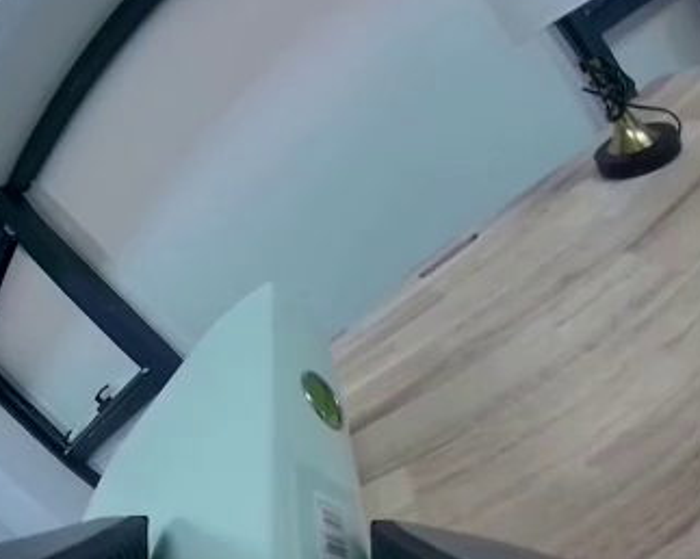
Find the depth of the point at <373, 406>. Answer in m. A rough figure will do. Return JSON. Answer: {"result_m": 0.35}
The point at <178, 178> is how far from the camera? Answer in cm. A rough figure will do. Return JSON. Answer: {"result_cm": 84}
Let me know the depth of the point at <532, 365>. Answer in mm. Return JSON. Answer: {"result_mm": 263}
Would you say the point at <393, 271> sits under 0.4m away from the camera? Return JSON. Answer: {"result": false}
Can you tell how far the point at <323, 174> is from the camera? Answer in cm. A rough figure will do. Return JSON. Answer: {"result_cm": 87}
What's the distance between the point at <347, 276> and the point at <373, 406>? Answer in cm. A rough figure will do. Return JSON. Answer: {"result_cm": 61}
